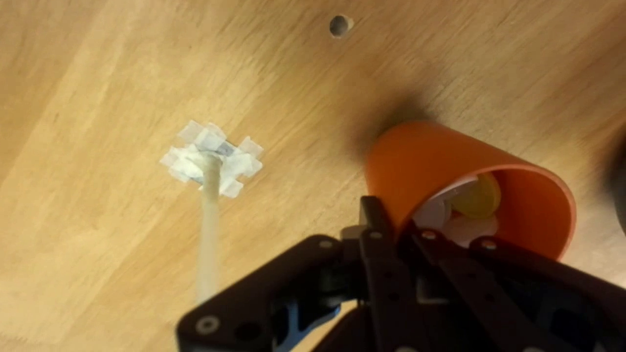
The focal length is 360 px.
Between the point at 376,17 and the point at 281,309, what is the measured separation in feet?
0.46

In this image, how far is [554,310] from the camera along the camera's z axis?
0.337 feet

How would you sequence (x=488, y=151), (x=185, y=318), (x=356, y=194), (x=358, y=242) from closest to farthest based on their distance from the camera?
1. (x=185, y=318)
2. (x=358, y=242)
3. (x=488, y=151)
4. (x=356, y=194)

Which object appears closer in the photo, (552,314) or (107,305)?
(552,314)

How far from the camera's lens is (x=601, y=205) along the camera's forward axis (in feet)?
0.94

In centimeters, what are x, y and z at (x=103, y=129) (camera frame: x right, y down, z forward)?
(-10.8, -2.5, 18.3)

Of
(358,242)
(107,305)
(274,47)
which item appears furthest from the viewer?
(107,305)

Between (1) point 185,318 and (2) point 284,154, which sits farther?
(2) point 284,154

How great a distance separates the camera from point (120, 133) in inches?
7.32

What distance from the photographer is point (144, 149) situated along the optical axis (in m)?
0.19

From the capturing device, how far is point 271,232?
0.24 m

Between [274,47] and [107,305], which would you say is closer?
[274,47]

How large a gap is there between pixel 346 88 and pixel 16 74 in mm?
155

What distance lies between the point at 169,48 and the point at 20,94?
2.86 inches

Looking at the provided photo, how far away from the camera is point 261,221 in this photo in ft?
0.78

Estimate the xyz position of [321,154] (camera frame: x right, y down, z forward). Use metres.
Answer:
(0.004, -0.014, 0.214)

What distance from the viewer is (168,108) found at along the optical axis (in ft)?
0.60

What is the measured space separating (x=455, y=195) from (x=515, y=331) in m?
0.13

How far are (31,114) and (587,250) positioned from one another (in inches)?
16.52

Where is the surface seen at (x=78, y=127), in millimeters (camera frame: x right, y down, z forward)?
(-118, -25, 181)

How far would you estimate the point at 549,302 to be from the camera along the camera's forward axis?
4.06 inches

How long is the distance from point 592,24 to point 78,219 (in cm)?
31.0

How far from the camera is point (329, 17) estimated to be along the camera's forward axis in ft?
0.56
